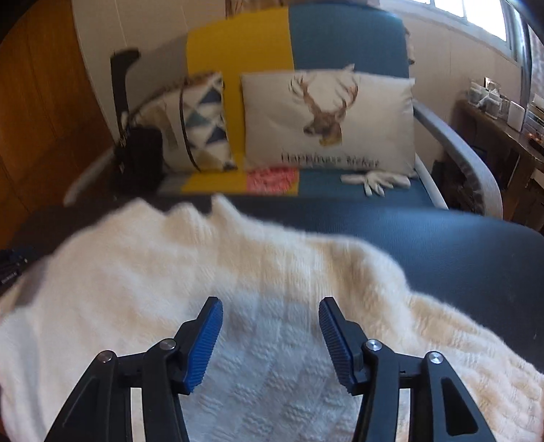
What's the depth of the white sweater at pixel (261, 278) in this frame?
roughly 17.4 centimetres

Distance, the white sweater at pixel (261, 278) to the deer pillow at pixel (326, 119)?
roughly 48.4 centimetres

How far off is the deer pillow at pixel (326, 119) from whoever took this picture?
roughly 51.6 centimetres

